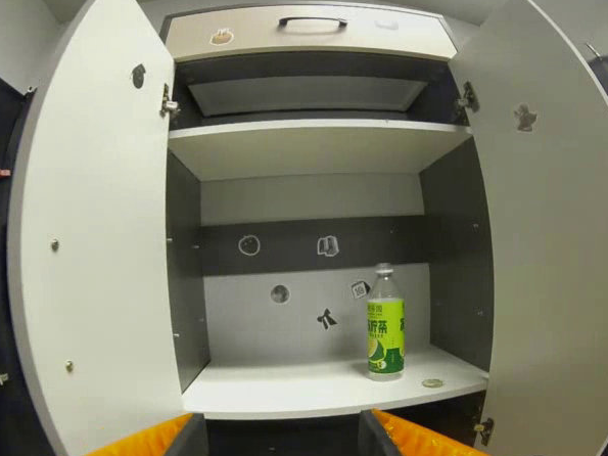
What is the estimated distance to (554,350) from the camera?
0.279 metres

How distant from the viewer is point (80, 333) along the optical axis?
7.56 inches

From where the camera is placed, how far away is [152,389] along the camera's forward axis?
0.293m

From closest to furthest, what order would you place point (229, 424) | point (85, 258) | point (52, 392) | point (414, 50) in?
1. point (52, 392)
2. point (85, 258)
3. point (414, 50)
4. point (229, 424)

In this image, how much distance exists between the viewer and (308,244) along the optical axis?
2.309 ft

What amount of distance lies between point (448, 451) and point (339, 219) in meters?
0.640

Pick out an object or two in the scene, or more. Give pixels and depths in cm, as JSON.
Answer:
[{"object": "cabinet shelf", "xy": [305, 391], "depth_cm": 46.3}]

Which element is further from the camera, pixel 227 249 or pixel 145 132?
pixel 227 249

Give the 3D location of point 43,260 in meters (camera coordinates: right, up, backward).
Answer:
(-0.171, -0.019, -0.165)

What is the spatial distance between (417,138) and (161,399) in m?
0.586

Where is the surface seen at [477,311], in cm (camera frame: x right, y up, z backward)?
(30.0, -15.2, -48.7)

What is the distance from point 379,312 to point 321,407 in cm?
19.3

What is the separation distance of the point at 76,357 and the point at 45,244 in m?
0.097

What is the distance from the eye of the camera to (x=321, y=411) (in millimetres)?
386

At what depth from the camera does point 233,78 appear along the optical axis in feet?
1.742

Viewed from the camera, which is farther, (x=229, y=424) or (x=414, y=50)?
(x=229, y=424)

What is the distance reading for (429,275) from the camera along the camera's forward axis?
0.698 metres

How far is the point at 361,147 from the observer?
0.571m
